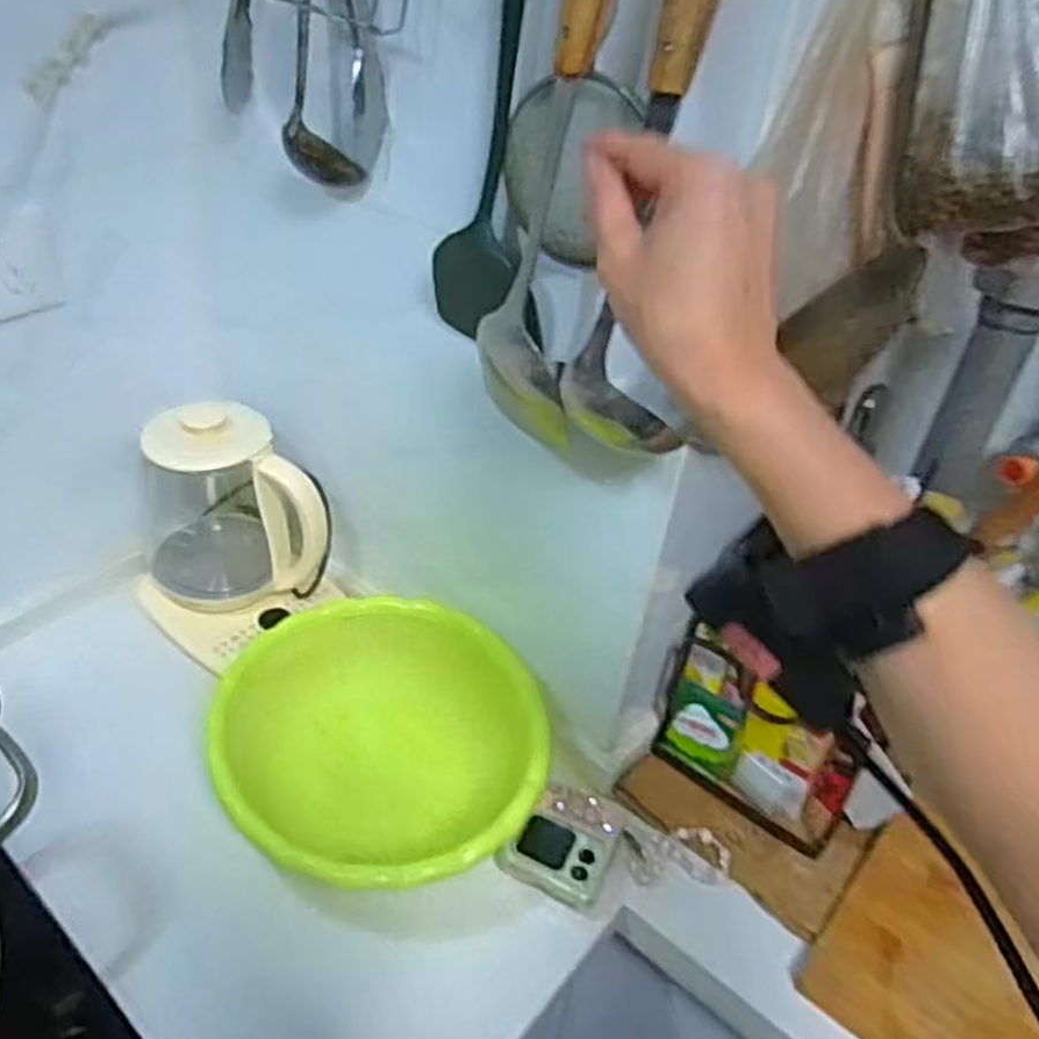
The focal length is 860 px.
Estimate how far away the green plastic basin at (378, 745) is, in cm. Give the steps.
Edges: (204, 743), (552, 743)
Real size ~ 29.8 cm
Apparent size = 552 - 204 = 348 px
Depth = focal length * real size / apparent size = 860 * 29.8 / 348 = 73.6 cm
